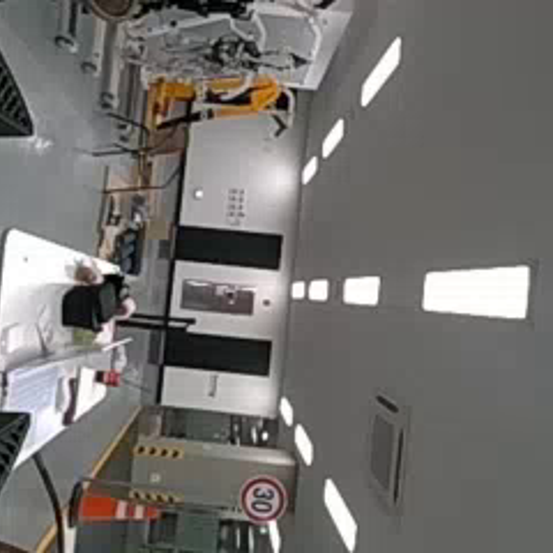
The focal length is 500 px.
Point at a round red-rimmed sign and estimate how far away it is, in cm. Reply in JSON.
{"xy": [263, 491], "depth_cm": 493.7}
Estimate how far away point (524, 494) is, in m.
2.36
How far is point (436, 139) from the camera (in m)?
3.75
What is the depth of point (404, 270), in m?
4.13
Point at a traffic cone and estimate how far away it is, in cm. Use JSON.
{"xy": [102, 510], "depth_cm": 458.7}
